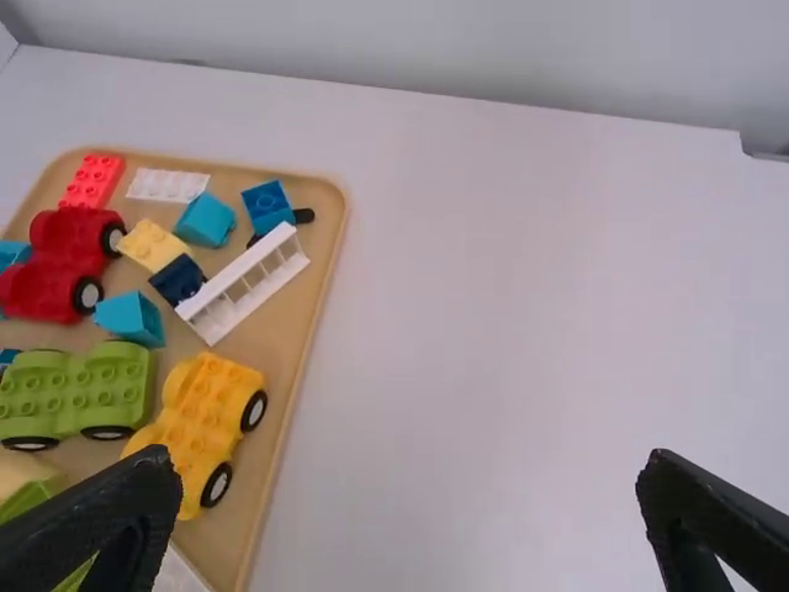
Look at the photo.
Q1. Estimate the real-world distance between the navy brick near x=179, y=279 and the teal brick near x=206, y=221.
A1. Straight line: 5.6 centimeters.

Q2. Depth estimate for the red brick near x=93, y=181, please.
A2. Looks like 40.4 centimeters.

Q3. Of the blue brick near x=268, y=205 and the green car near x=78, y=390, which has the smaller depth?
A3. Pretty sure it's the green car.

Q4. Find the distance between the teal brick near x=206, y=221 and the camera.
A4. The camera is 36.5 centimeters from the teal brick near x=206, y=221.

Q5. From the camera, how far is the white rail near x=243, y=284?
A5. It's roughly 34.0 centimeters from the lens.

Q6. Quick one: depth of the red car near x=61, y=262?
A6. It's 35.5 centimeters away.

